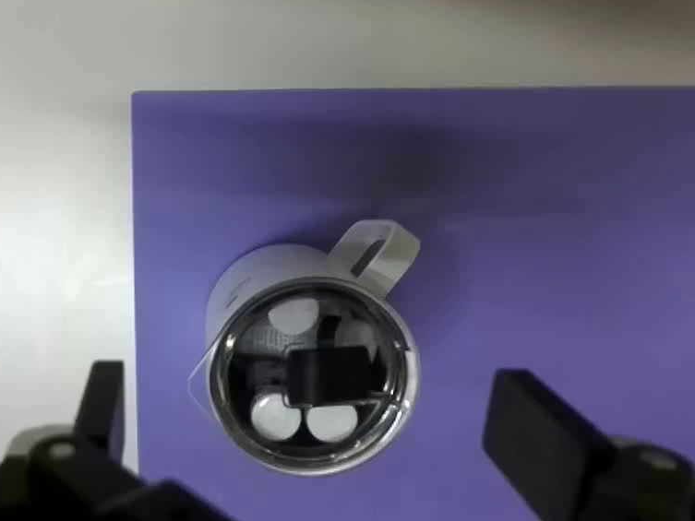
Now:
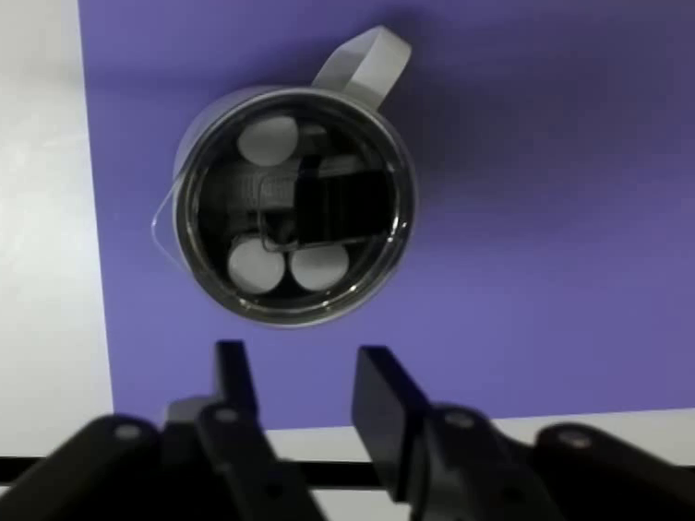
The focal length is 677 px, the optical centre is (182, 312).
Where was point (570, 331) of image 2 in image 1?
hidden
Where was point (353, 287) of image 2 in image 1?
[358, 443]
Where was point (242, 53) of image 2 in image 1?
[271, 216]
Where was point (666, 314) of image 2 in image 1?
hidden
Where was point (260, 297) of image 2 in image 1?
[278, 444]
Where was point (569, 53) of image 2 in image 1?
[561, 228]
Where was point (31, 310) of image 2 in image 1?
hidden
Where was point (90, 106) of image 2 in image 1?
[137, 253]
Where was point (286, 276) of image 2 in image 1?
[302, 427]
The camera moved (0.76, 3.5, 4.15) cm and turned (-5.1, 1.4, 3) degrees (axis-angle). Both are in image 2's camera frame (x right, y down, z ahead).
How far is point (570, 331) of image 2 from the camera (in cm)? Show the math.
Same point in image 1: hidden, so can't triangulate
Estimated depth: about 36.9 cm
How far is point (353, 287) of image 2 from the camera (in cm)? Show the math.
Same point in image 1: (358, 443)
Lens distortion: small
With the camera's turn undone = (358, 443) rotated by (5.1, -1.4, -3) degrees = (343, 372)
Disparity in y = 372 - 287 = 85 px
Pixels from centre = 372 - 312 = 60 px
Depth = (focal length * move down - pixels from centre * move ahead) / disparity = (677 * 3.5 - 60 * 4.15) / 85 = (2369.5 - 249) / 85 = 2120.5 / 85 = 24.9 cm
